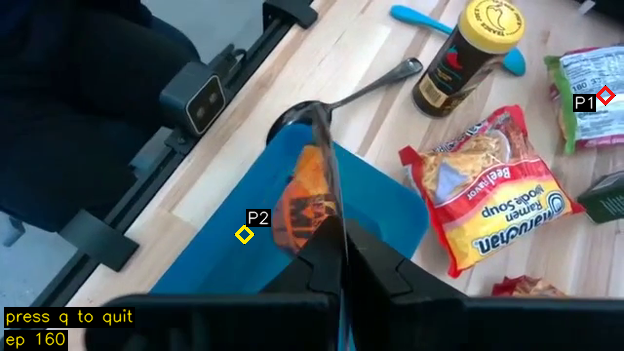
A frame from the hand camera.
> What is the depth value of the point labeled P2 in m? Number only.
0.269
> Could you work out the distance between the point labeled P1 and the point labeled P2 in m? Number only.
0.385
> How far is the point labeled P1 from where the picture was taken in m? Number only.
0.321
